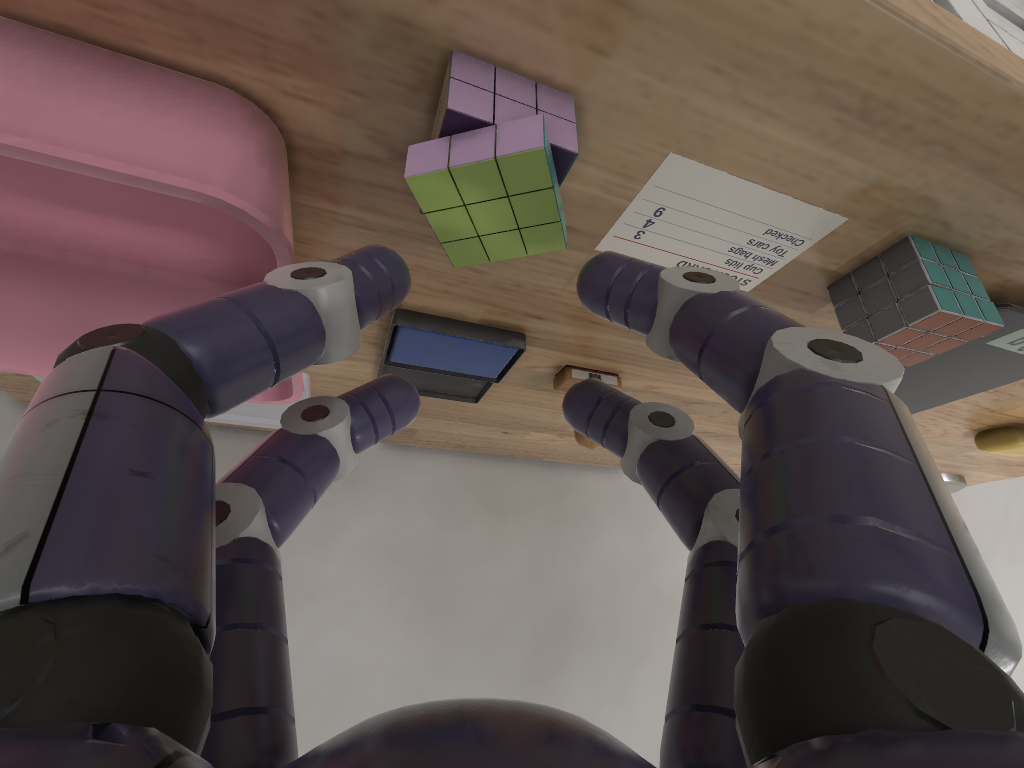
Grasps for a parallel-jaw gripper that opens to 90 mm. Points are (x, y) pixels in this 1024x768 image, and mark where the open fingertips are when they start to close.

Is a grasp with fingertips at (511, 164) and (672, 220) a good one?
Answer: No

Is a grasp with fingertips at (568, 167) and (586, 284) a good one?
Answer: No

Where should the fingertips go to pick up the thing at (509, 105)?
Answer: [[390, 151], [593, 158]]

